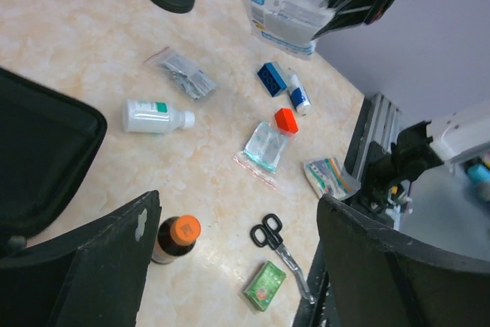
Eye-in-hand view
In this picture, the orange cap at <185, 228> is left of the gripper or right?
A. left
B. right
A. left
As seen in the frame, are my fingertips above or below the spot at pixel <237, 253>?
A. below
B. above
B. above
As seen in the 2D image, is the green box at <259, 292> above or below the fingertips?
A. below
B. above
A. below
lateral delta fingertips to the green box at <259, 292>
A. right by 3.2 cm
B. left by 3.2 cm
A. right by 3.2 cm
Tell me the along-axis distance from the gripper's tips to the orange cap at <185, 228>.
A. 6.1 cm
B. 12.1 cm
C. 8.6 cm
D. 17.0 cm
A. 6.1 cm
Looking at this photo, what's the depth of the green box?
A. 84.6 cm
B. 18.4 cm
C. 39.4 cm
C. 39.4 cm
